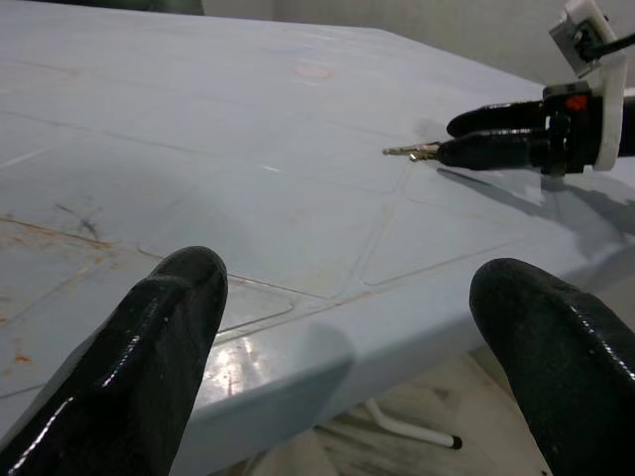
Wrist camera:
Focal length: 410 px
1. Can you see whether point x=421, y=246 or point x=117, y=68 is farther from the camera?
point x=117, y=68
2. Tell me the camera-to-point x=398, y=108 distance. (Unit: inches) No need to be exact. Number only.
17
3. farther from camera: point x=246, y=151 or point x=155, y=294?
point x=246, y=151
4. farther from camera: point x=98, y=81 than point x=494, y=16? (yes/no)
No.
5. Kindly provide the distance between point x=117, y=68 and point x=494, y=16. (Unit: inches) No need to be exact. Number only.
31
